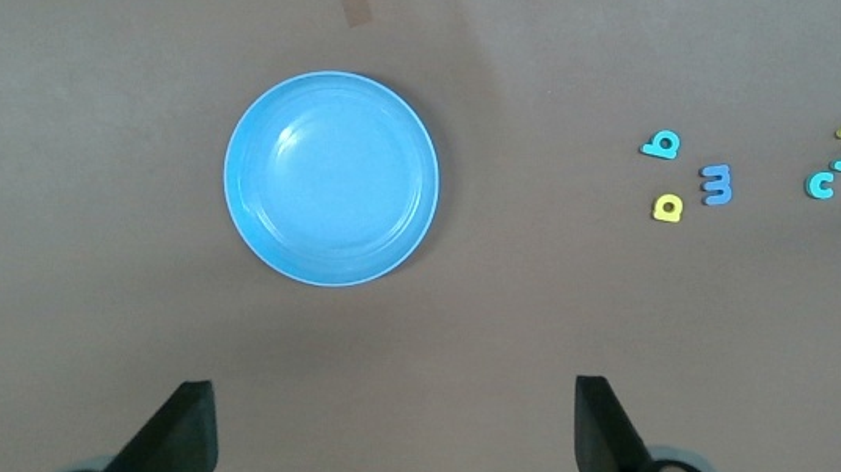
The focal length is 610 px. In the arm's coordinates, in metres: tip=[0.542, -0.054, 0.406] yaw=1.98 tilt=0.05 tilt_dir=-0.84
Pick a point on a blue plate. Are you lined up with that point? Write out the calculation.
Blue plate: pixel (334, 177)
Going straight down, the gripper lands at: (446, 181)
Error right in the picture ≈ -0.104 m
Error up in the picture ≈ 0.005 m
Picture right, in the arm's axes = (cos(yaw), sin(yaw)) = (cos(1.98), sin(1.98)) = (-0.398, 0.917)
Picture up, in the arm's axes = (-sin(yaw), cos(yaw)) = (-0.917, -0.398)
Move = error right × picture right + error up × picture up = -0.104 × (-0.398, 0.917) + 0.005 × (-0.917, -0.398) = (0.037, -0.097) m
Target = tip + move = (0.542, -0.054) + (0.037, -0.097) = (0.579, -0.151) m
Length of the move = √(0.037² + (-0.097)²) = 0.104 m
Lined up (within 0.02 m)? 0.104 ≥ 0.02, so no
